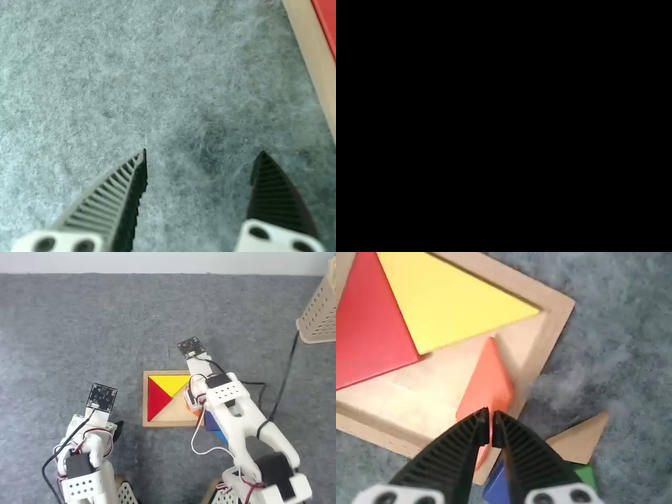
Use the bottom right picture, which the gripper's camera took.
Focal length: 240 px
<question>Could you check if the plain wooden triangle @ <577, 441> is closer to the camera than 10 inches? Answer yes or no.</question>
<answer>yes</answer>
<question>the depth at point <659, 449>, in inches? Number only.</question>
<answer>6.0</answer>
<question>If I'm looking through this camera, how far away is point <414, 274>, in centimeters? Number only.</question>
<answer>12.0</answer>
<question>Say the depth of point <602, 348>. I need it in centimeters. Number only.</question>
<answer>13.9</answer>
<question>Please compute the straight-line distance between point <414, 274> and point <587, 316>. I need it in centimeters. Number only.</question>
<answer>9.5</answer>
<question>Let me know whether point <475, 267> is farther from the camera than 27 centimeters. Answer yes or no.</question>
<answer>no</answer>
